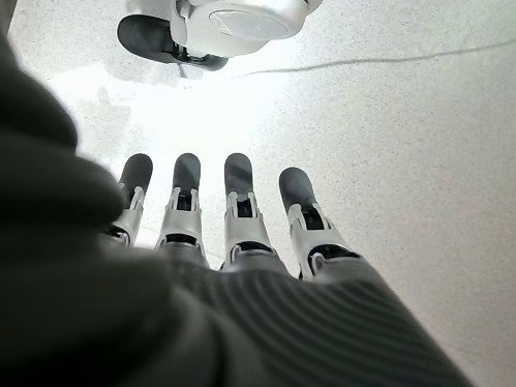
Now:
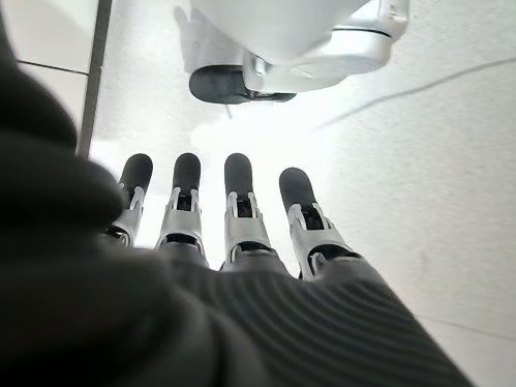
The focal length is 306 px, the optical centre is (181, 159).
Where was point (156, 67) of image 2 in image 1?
[84, 3]
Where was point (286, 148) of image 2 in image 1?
[205, 116]
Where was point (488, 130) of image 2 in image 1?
[374, 129]
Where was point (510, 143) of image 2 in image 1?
[388, 143]
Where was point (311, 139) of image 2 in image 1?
[229, 111]
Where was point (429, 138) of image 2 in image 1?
[327, 127]
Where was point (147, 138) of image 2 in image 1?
[64, 80]
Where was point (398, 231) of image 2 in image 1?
hidden
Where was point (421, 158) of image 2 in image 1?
[317, 145]
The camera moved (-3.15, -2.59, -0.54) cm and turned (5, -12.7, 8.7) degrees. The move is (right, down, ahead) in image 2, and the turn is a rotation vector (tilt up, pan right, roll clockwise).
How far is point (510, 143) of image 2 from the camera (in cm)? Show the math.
Match in image 1: (388, 143)
Lens distortion: too large to triangulate
Depth ≈ 48.6 cm
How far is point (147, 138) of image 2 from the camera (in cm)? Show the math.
Match in image 1: (64, 80)
Lens distortion: small
Without the rotation = (64, 80) rotated by (-5, 12.7, -8.7) degrees = (130, 124)
Disparity in x = 130 − 147 = -17 px
Pixels from centre = 130 − 181 = -51 px
Depth = (focal length × move right − pixels from centre × move ahead) / disparity = (306 × (-3.15) − (-51) × (-0.54)) / (-17) = (-963.9 − 27.54) / (-17) = -991.44 / (-17) = 58.3 cm
